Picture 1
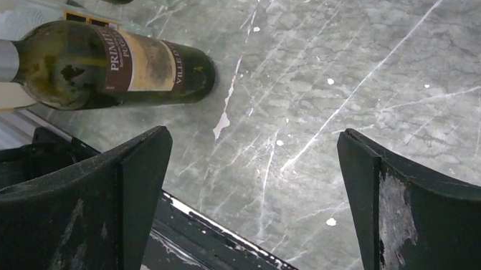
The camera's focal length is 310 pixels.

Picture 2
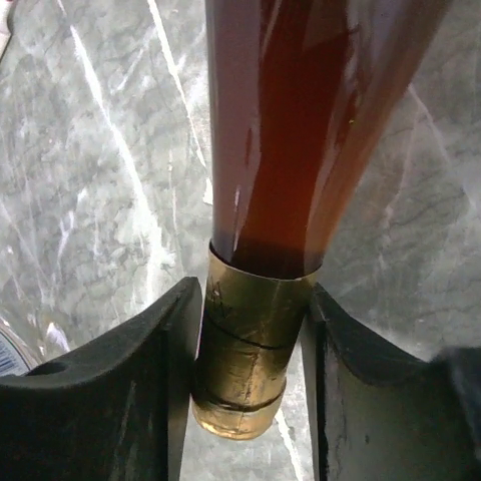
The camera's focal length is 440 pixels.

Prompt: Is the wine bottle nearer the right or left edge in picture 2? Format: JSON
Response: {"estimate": "right"}

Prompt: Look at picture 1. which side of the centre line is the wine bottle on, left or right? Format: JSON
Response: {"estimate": "left"}

